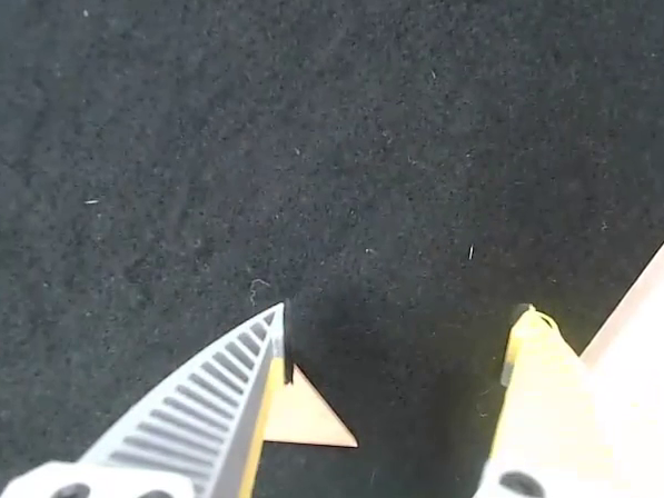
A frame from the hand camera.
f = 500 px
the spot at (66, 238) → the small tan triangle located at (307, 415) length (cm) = 8.5
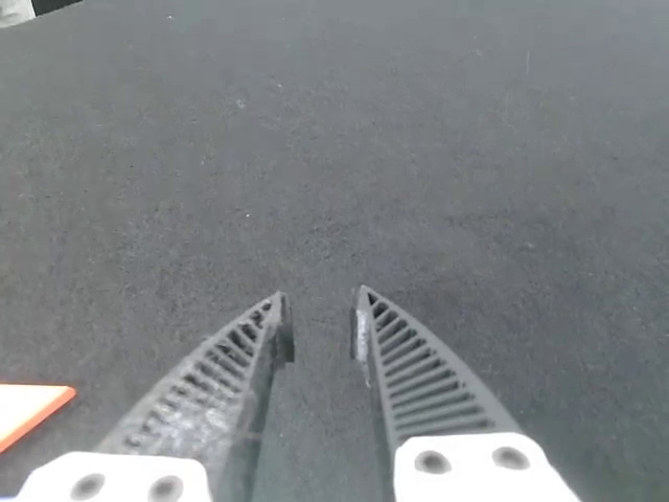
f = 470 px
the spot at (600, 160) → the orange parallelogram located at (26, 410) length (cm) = 28.3
